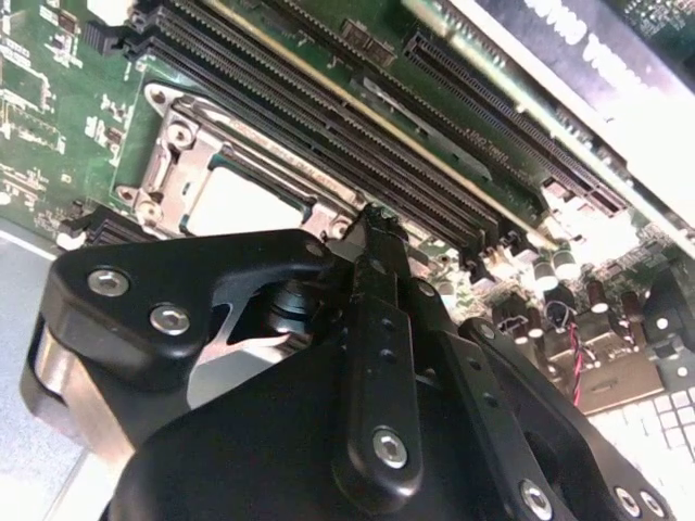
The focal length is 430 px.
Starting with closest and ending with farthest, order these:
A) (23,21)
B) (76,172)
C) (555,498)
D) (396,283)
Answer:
(555,498)
(396,283)
(23,21)
(76,172)

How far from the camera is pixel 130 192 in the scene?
7.23 inches

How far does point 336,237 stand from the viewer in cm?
17.4

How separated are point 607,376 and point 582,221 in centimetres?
7.4

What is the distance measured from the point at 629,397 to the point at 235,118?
186 mm

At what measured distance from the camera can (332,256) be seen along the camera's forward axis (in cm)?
11.5

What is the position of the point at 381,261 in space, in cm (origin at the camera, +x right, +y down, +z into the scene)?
(1.0, 0.1, 12.4)

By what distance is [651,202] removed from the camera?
0.069 m

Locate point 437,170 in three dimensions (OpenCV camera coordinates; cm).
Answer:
(3.1, -3.0, 14.8)

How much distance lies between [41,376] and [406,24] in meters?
0.120

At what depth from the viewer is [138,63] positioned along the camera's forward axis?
142 millimetres

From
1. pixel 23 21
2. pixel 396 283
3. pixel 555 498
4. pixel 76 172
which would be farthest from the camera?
pixel 76 172

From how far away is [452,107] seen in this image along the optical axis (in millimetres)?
136

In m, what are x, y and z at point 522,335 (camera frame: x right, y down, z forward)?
(0.079, 0.035, 0.192)

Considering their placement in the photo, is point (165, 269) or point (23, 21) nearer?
point (165, 269)

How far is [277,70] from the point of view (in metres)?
0.133

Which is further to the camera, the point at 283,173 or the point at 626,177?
the point at 283,173

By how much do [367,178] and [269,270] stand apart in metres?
0.071

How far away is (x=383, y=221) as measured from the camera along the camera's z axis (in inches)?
6.03

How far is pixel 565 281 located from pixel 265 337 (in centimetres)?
13.5

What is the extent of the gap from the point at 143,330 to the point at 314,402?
0.098 ft

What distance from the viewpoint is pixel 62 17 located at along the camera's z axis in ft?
0.442

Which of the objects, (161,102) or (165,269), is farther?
(161,102)
